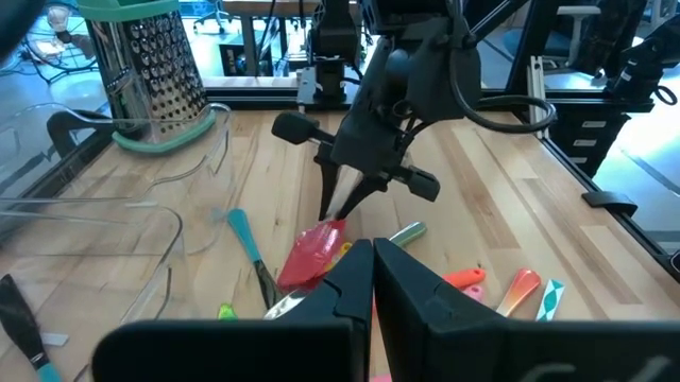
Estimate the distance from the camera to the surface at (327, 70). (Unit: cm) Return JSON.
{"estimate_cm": 62.8}

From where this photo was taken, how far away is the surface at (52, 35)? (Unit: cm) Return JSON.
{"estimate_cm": 288.4}

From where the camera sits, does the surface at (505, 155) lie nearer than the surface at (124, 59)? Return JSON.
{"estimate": false}

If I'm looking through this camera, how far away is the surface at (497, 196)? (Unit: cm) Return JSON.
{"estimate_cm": 45.3}

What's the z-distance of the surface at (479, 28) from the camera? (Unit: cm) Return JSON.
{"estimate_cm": 57.7}

